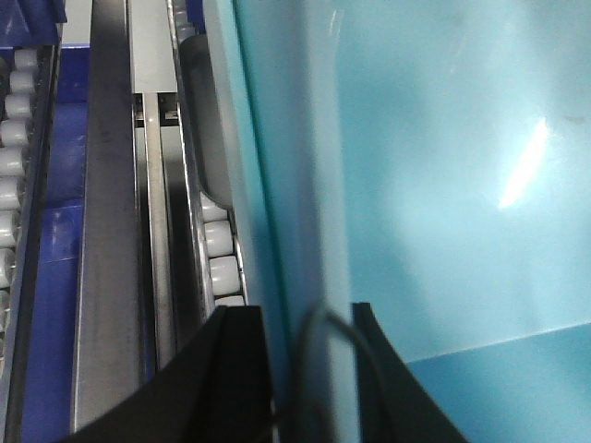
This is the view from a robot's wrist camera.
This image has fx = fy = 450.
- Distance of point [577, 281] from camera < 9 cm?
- no
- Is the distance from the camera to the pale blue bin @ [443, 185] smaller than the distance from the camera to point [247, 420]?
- no
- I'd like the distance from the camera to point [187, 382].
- around 7.9 cm
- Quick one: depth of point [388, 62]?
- around 19.7 cm
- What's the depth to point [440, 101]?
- around 20.2 cm
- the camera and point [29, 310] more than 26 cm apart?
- yes
